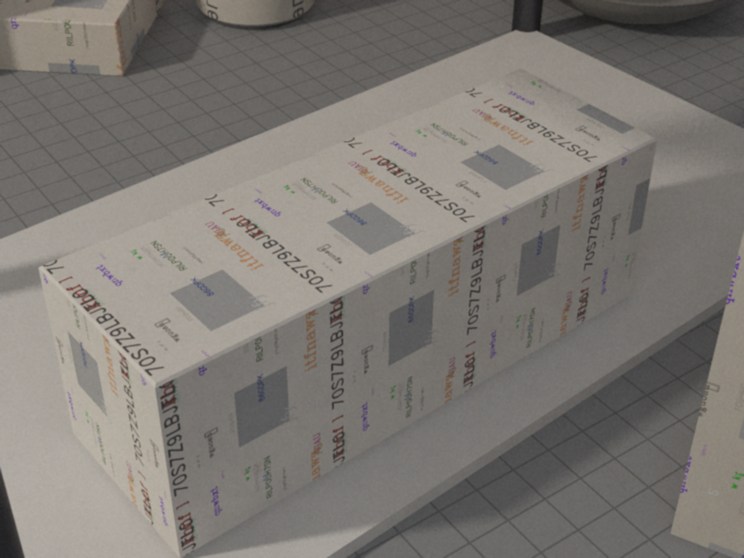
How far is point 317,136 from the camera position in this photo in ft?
1.778

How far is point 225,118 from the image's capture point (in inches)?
22.28

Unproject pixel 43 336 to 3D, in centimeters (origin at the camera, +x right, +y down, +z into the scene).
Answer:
(-12.0, 2.1, 42.9)

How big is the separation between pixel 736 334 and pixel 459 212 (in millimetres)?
96

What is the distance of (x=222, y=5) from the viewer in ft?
2.072

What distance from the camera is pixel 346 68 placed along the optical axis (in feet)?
1.989

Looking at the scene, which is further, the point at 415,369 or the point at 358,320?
the point at 415,369

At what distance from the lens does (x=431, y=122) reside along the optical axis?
0.414m

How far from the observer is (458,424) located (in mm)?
395

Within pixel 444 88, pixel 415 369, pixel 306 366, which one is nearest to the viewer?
pixel 306 366

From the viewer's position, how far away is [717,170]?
0.520 metres

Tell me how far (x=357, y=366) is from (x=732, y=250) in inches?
7.53

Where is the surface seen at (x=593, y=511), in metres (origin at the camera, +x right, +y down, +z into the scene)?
(0.070, 0.073, 0.373)

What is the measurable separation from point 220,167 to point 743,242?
0.278 metres

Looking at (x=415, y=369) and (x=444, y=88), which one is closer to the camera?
(x=415, y=369)

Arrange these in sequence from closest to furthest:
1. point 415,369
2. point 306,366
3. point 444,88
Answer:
1. point 306,366
2. point 415,369
3. point 444,88

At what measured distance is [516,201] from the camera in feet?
1.229

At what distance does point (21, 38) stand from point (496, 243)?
32.3cm

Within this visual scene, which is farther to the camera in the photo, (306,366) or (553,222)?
(553,222)

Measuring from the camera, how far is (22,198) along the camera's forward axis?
51.1 centimetres

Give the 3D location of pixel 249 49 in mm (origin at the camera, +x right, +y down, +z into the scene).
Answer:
(-65, -121, 623)

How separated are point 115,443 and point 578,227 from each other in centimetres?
16.8

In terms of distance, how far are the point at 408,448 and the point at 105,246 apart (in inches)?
4.62
